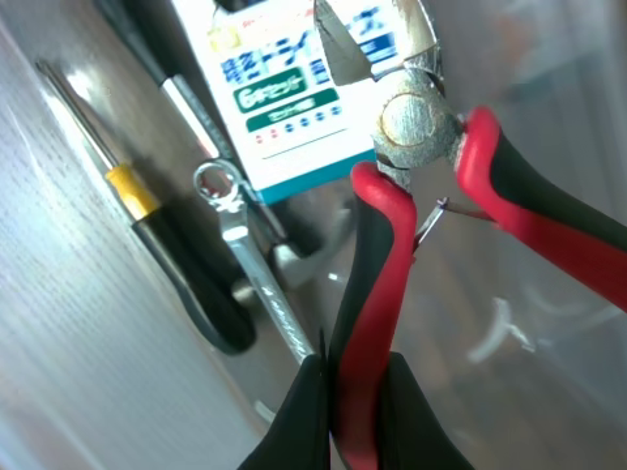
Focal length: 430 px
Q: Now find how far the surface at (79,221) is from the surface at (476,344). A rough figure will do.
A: about 21 cm
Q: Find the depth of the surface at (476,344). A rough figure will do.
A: about 23 cm
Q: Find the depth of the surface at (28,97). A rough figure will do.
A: about 19 cm
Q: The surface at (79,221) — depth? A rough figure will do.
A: about 21 cm
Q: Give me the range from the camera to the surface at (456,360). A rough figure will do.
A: about 23 cm
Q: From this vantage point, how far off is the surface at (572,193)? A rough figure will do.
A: about 20 cm
